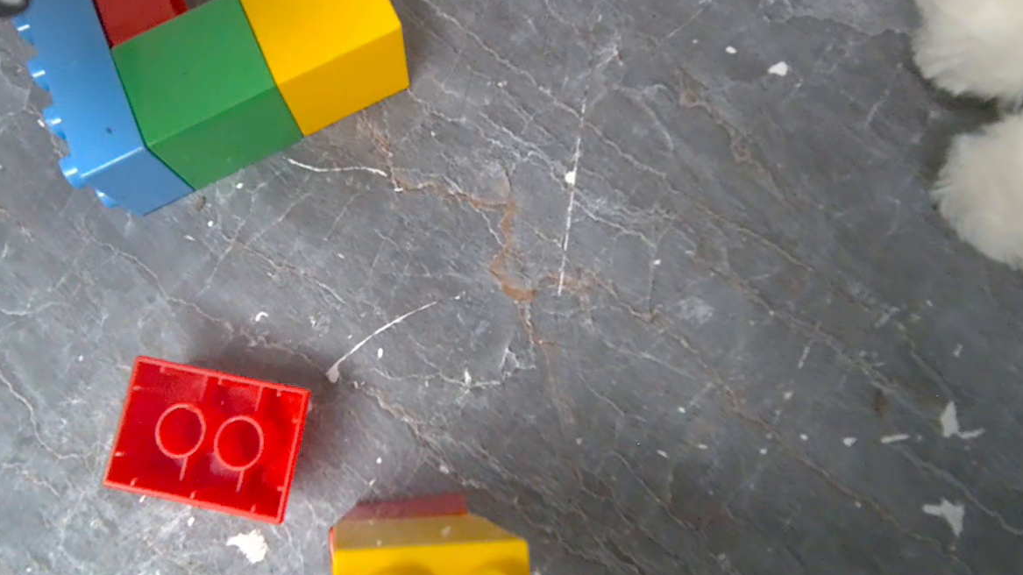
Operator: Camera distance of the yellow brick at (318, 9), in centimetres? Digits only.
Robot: 16.6
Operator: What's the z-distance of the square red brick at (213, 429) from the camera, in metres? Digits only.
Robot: 0.157
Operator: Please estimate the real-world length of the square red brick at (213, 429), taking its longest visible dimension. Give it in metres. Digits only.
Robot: 0.046
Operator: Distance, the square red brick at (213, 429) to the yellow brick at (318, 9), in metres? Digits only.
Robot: 0.111
